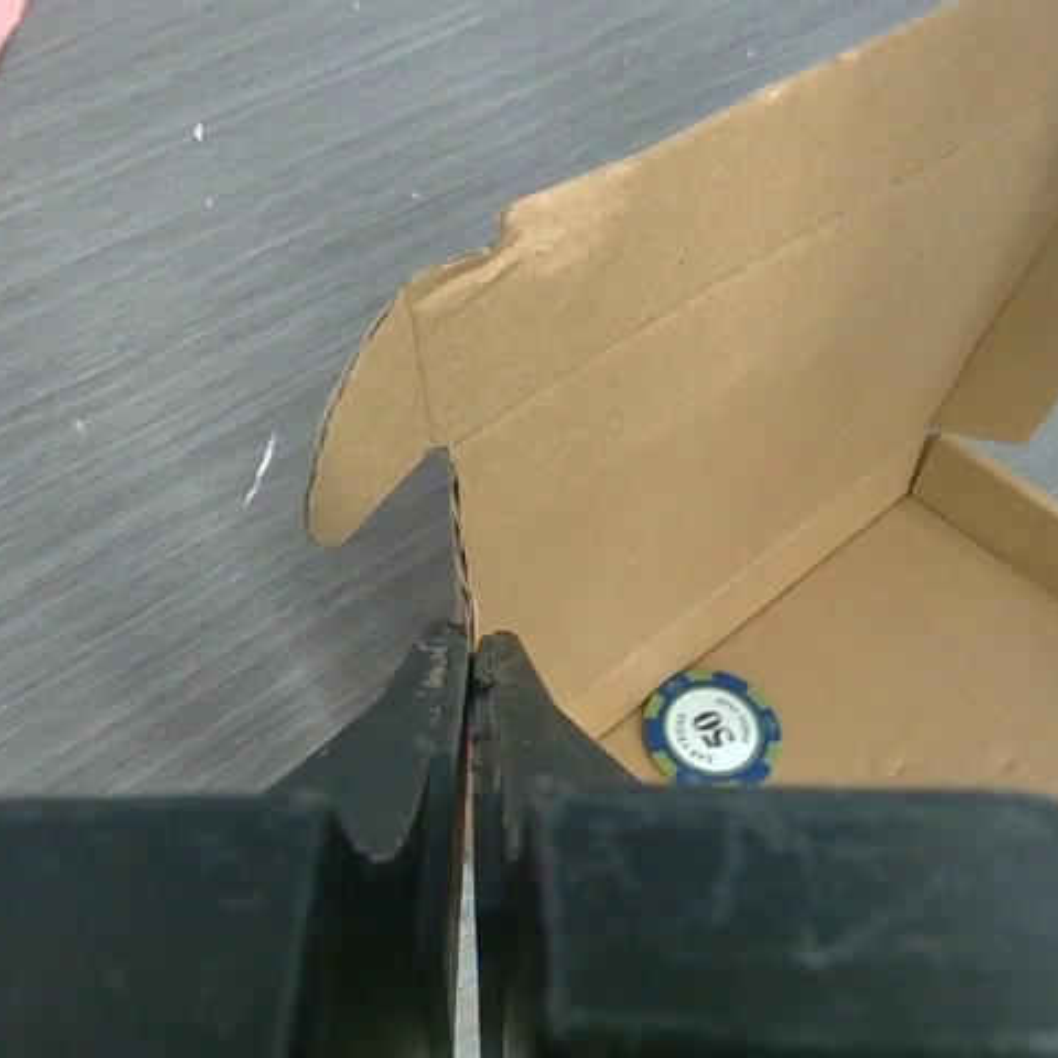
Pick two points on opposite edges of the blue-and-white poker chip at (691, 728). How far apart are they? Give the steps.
True size ≈ 4.1 cm
Opposite edges: (642, 728), (779, 728)
Size in pixels = 779 - 642 = 137 px
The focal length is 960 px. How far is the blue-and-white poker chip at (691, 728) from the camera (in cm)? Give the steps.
Depth = focal length · true size / size in pixels = 960 · 4.1 / 137 = 28.7 cm
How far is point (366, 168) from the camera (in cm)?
33.0
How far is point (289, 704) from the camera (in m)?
0.278
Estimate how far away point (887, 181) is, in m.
0.170
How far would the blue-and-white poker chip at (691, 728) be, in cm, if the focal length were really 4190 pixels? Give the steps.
Depth = focal length · true size / size in pixels = 4190 · 4.1 / 137 = 125.4 cm
